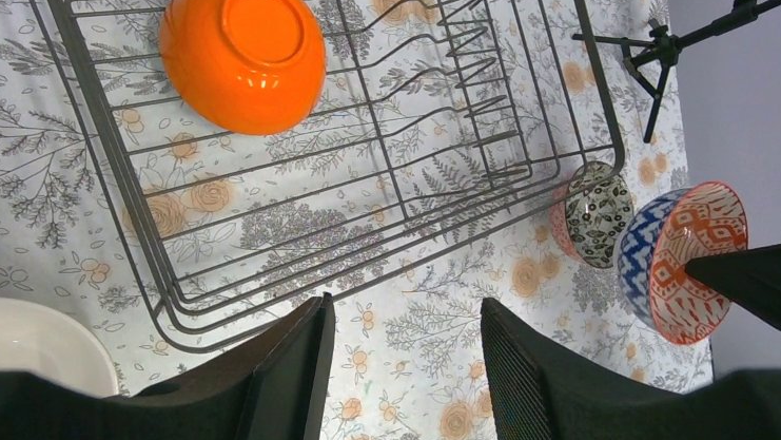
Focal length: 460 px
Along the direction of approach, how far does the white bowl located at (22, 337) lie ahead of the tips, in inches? 2.1 in
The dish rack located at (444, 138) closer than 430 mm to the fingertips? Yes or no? Yes
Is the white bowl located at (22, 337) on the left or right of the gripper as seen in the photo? Left
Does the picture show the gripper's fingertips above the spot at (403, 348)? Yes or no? Yes
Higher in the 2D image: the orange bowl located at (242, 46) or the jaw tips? The orange bowl located at (242, 46)
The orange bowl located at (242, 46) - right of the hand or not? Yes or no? No
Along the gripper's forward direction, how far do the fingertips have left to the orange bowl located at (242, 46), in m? 0.197 m
